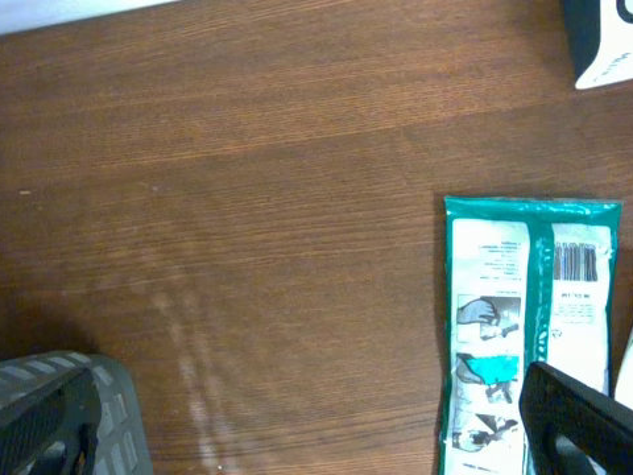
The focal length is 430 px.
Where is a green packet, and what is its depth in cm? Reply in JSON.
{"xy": [529, 248], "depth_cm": 34.6}
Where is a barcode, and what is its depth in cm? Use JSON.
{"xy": [572, 255], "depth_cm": 34.4}
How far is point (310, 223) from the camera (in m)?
0.38
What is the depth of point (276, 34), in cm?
38.6
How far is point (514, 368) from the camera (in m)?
0.34
